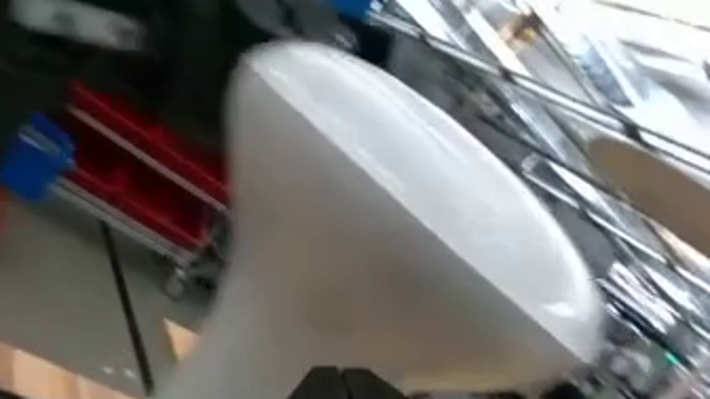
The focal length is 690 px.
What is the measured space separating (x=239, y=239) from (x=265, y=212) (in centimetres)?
1.4

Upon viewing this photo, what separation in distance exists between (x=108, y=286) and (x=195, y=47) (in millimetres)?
3073

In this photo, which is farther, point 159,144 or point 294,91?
point 159,144

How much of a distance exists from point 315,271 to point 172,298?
3.50 m

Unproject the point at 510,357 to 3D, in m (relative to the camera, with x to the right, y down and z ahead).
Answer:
(0.026, 0.028, 0.119)

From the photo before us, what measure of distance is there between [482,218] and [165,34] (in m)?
0.15

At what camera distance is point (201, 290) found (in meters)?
3.66

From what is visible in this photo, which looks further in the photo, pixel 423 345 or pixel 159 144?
pixel 159 144

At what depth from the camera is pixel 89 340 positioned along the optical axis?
8.315ft

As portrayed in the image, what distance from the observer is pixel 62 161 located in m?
2.48

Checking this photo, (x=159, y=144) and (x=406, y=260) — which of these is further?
(x=159, y=144)

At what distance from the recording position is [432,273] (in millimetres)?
113

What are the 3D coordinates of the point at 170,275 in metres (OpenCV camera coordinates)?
(-0.989, 0.402, 3.516)

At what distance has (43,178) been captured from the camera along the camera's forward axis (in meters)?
2.47

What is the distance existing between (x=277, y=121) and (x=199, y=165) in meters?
3.35

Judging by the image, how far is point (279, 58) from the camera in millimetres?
124

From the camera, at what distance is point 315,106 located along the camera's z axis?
11.6 cm

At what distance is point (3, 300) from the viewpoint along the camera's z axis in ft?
7.65

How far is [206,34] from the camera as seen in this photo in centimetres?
22.4

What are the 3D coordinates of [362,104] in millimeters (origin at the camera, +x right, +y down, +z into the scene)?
(1, -16, 121)

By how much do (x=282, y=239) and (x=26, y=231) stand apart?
10.417 ft
